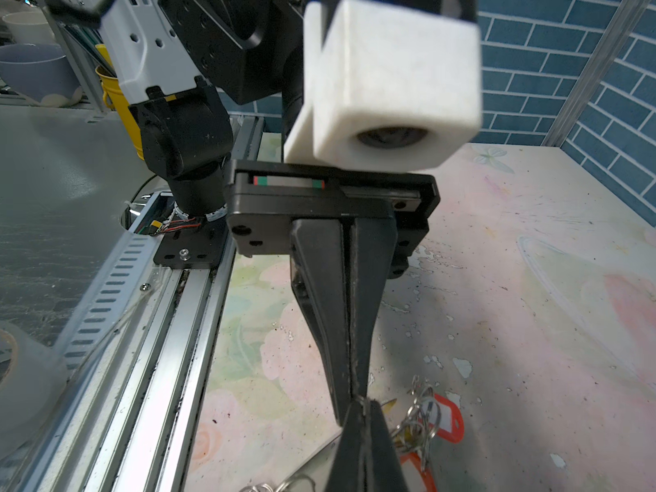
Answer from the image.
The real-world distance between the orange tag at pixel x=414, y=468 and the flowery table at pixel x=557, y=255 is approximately 0.364 meters.
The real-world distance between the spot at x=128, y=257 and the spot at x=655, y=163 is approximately 0.877 meters.
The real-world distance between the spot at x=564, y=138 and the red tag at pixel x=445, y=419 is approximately 0.769 meters.
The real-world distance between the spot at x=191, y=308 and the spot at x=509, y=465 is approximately 0.335 meters.
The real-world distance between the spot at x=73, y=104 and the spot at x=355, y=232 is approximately 0.763 meters.
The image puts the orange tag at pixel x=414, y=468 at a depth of 0.207 meters.
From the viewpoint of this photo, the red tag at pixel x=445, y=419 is 0.235 meters away.
